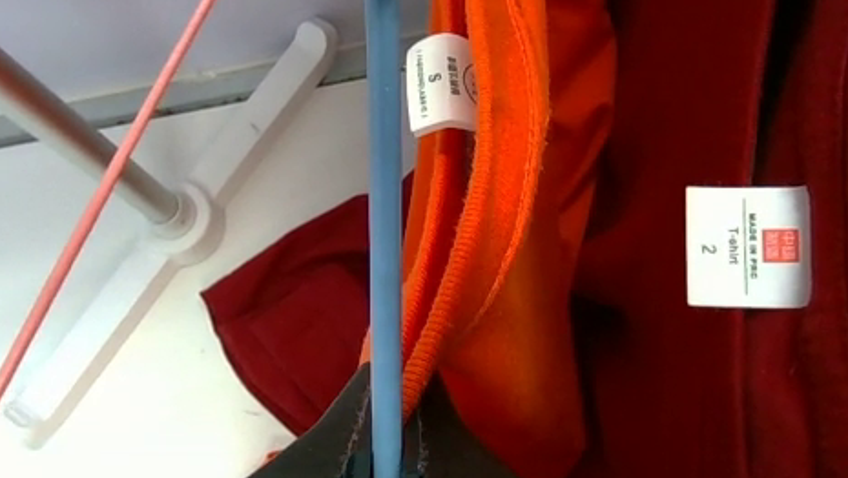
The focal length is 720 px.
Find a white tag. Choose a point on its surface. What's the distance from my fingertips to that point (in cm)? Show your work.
Where the fingertips would meet: pixel (399, 374), depth ~ 14.9 cm
White tag: pixel (746, 234), depth ~ 14.4 cm
Forward = object depth - fingertip depth = 14.4 - 14.9 = -0.5 cm
Right of the fingertips ~ 7.0 cm
Down from the fingertips ~ -2.9 cm
Straight-line distance = sqrt(forward**2 + right**2 + down**2) = sqrt((-0.5)**2 + 7.0**2 + (-2.9)**2) = 7.6 cm
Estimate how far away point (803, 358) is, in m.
0.134
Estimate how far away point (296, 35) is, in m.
0.543
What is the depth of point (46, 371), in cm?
50.1
